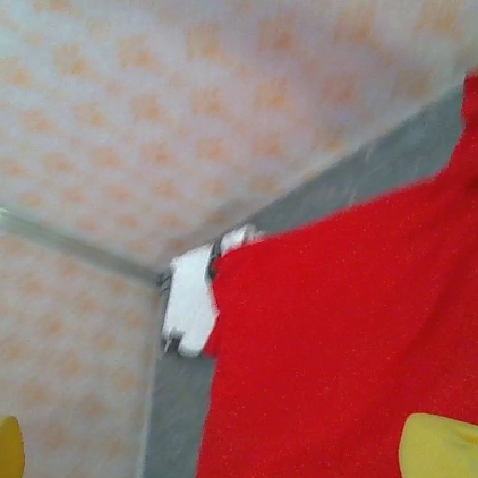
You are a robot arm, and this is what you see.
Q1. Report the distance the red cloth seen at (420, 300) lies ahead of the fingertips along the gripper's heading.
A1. Approx. 13.6in.

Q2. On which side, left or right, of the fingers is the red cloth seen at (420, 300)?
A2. Looks like right.

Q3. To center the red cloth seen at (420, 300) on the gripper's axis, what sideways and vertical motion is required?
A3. Go 9.0in to the right and 6.6in down.

